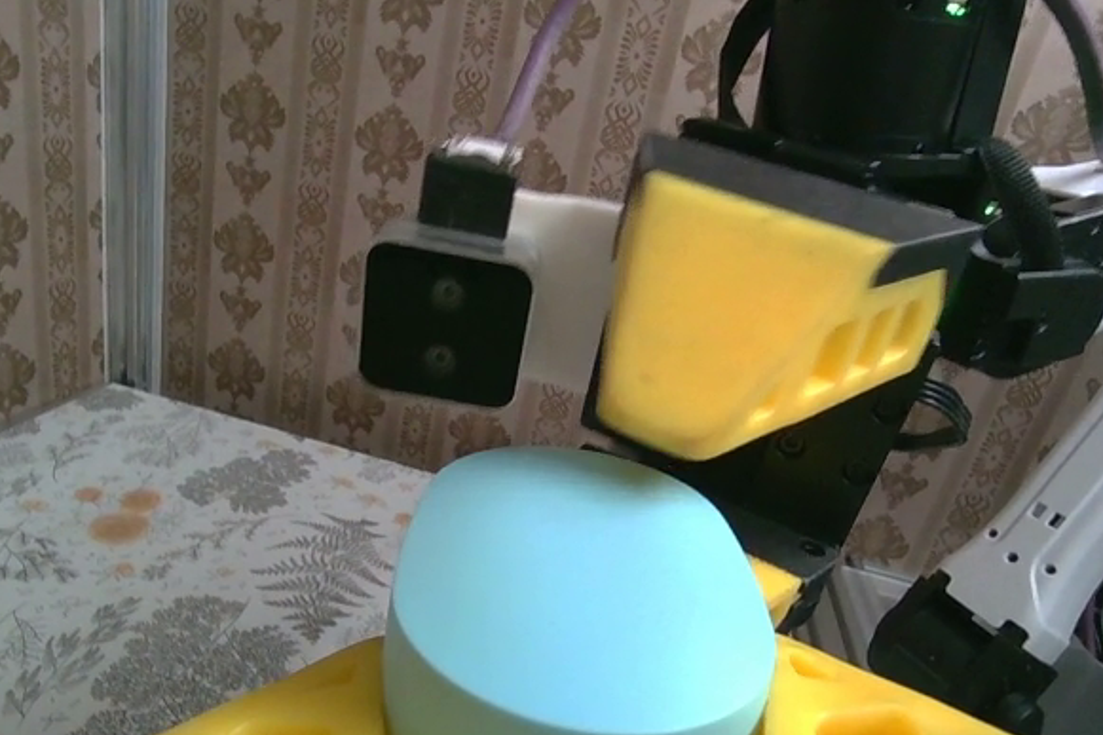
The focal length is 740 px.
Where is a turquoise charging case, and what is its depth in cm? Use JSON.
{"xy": [578, 654], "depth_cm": 6.4}
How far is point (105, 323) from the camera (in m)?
0.785
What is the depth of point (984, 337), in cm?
23.2
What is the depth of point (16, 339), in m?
0.677
